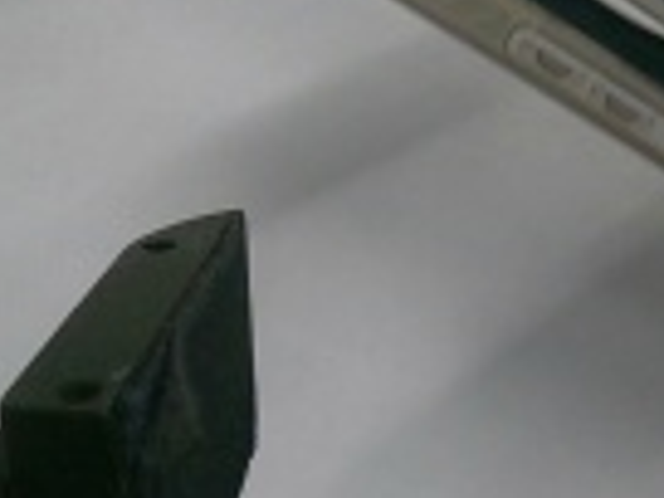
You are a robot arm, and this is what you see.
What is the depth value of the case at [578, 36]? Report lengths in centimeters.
14.8

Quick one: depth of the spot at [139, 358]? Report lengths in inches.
3.0

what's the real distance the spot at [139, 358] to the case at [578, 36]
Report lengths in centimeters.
9.4

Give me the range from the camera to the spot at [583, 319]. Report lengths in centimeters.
24.2

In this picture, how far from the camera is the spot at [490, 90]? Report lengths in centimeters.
26.7

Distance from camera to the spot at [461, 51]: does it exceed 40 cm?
No.

